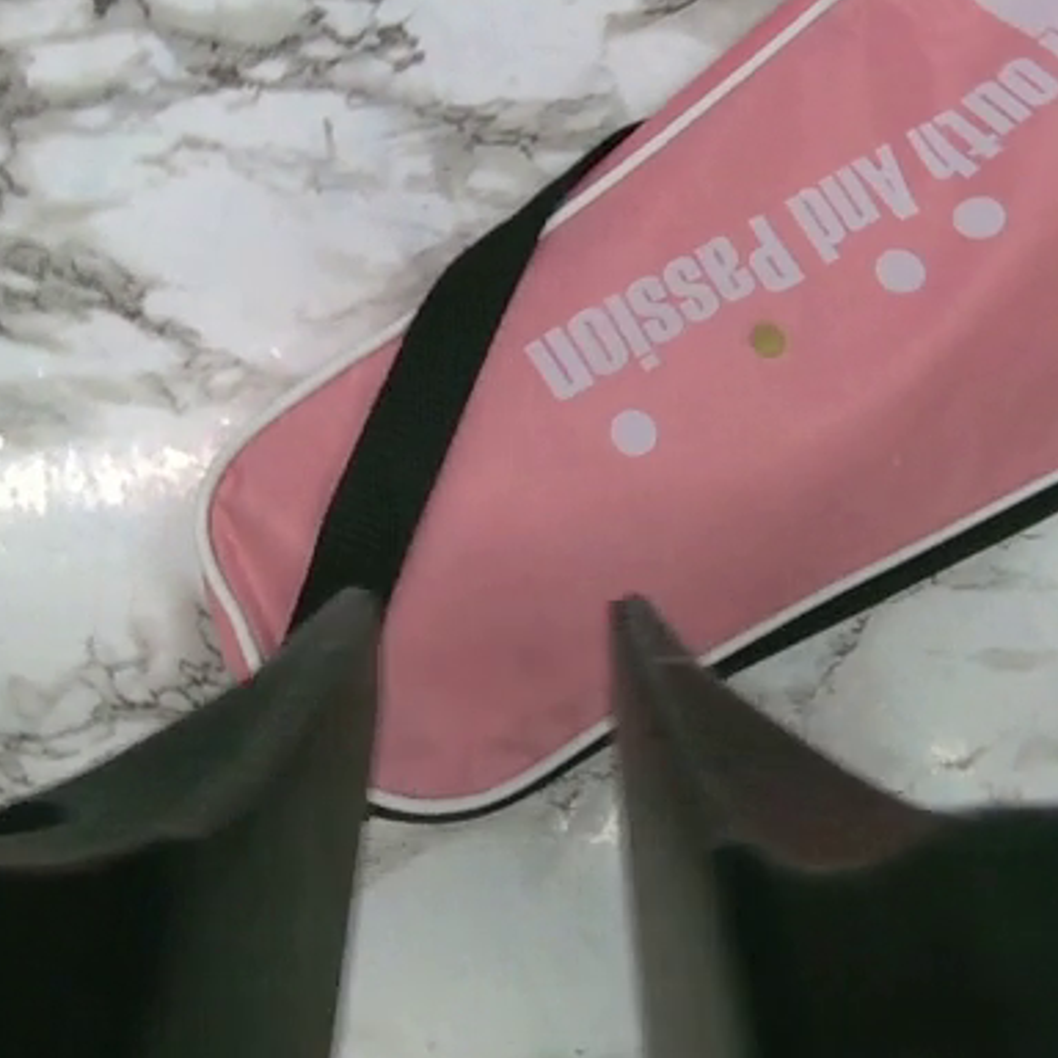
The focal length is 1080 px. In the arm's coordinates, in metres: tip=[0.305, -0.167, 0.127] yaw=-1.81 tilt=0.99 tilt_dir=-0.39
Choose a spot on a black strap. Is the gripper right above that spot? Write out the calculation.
Black strap: at (411, 428)
Where the gripper would land: (427, 609)
Error right in the image ~ -0.003 m
Error up in the image ~ 0.038 m
Image right, in the arm's axes = (cos(yaw), sin(yaw)) = (cos(-1.81), sin(-1.81)) = (-0.237, -0.972)
Image up, in the arm's axes = (-sin(yaw), cos(yaw)) = (0.972, -0.237)
Move = error right * image right + error up * image up = -0.003 * (-0.237, -0.972) + 0.038 * (0.972, -0.237) = (0.038, -0.006) m
Target = tip + move = (0.305, -0.167) + (0.038, -0.006) = (0.343, -0.173) m
Length of the move = sqrt(0.038**2 + (-0.006)**2) = 0.038 m
Lined up (within 0.02 m)? 0.038 >= 0.02, so no
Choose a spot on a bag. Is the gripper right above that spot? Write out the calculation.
Bag: at (894, 359)
Where the gripper would land: (427, 609)
Error right in the image ~ 0.108 m
Error up in the image ~ 0.056 m
Image right, in the arm's axes = (cos(yaw), sin(yaw)) = (cos(-1.81), sin(-1.81)) = (-0.237, -0.972)
Image up, in the arm's axes = (-sin(yaw), cos(yaw)) = (0.972, -0.237)
Move = error right * image right + error up * image up = 0.108 * (-0.237, -0.972) + 0.056 * (0.972, -0.237) = (0.029, -0.118) m
Target = tip + move = (0.305, -0.167) + (0.029, -0.118) = (0.334, -0.285) m
Length of the move = sqrt(0.029**2 + (-0.118)**2) = 0.122 m
Lined up (within 0.02 m)? 0.122 >= 0.02, so no
